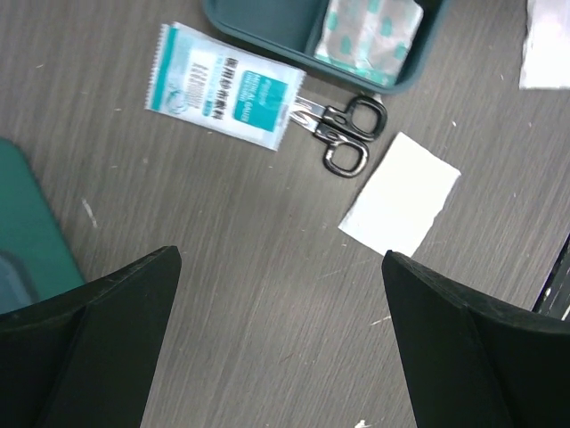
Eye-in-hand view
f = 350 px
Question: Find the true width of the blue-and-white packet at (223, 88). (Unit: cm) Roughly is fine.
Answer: Roughly 6 centimetres.

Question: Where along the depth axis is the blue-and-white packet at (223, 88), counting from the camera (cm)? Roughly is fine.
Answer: Roughly 25 centimetres.

